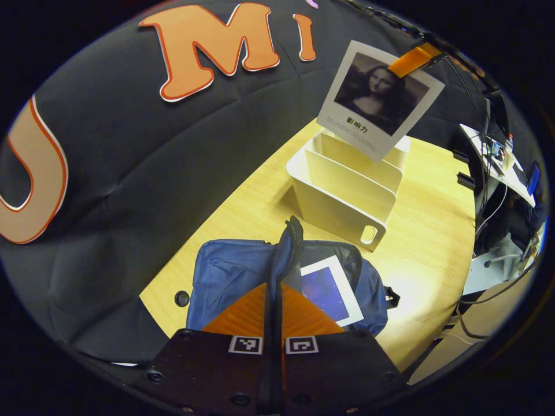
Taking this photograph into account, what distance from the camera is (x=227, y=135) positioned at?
422 mm

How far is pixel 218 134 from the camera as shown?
0.39 meters

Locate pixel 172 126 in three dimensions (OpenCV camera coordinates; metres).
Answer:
(-0.194, -0.176, 0.275)

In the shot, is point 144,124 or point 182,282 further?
point 182,282

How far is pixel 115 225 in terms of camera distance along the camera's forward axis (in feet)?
0.87

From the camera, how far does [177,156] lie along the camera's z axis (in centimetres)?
32.9

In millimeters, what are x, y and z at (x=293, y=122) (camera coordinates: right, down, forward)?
(67, -384, 661)

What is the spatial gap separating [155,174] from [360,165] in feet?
1.56

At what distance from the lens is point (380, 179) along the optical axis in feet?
1.37

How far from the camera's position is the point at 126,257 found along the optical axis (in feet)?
1.06

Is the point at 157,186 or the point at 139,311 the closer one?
the point at 157,186

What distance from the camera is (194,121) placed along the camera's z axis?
310 millimetres

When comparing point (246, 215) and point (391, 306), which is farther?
point (246, 215)

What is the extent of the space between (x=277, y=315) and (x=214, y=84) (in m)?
0.43

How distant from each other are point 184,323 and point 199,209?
380mm

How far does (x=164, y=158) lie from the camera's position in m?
0.30

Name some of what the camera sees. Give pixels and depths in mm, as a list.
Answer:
- wooden worktop (419, 231): 382 mm
- blue schoolbag (231, 271): 314 mm
- white bookshelf (344, 190): 427 mm

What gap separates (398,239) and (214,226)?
0.53m
